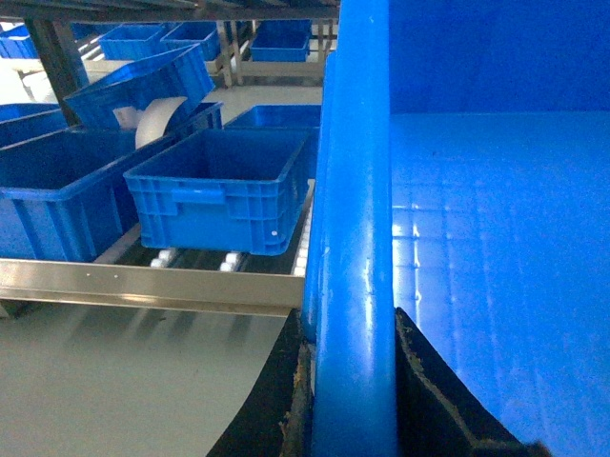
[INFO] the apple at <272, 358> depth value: Not in frame.
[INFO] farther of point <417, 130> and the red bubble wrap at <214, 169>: Can't see any red bubble wrap.
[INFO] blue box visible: Yes.
